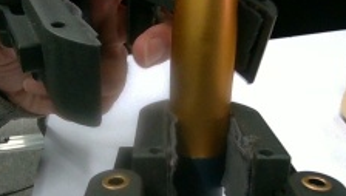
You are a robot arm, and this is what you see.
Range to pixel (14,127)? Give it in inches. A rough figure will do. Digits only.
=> 62
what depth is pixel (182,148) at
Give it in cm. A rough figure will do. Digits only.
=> 9
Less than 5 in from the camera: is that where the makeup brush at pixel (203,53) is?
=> yep
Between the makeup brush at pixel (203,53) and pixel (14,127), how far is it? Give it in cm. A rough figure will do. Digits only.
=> 169
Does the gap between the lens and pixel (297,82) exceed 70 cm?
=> nope
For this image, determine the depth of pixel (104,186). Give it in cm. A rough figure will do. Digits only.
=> 6
